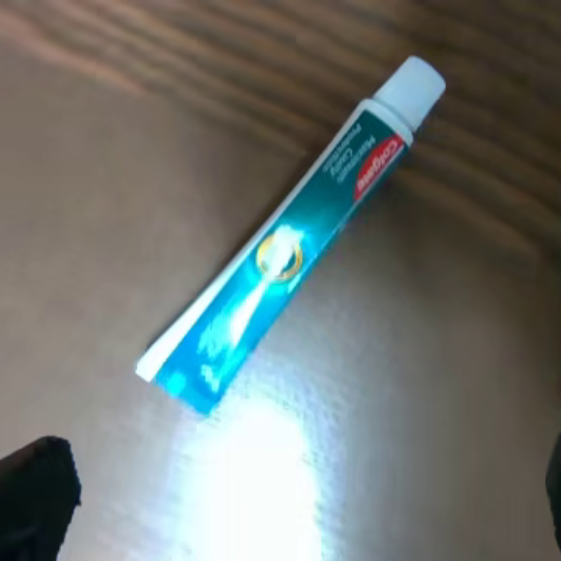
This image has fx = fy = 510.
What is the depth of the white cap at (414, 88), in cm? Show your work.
Real span ≈ 1.7 cm
Edges: (396, 111), (432, 67)
Span in pixels = √((432 − 396)² + (111 − 67)²) = 57 px
Distance = focal length × real span ÷ span in pixels = 510 × 1.7 ÷ 57 = 15.2 cm
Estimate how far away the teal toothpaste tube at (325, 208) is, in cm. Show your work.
Real span ≈ 14.4 cm
Edges: (169, 391), (440, 75)
Span in pixels = √((440 − 169)² + (391 − 75)²) = 416 px
Distance = focal length × real span ÷ span in pixels = 510 × 14.4 ÷ 416 = 17.7 cm
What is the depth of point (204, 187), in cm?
18.8
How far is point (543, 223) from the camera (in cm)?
18.2
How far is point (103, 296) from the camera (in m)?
0.20
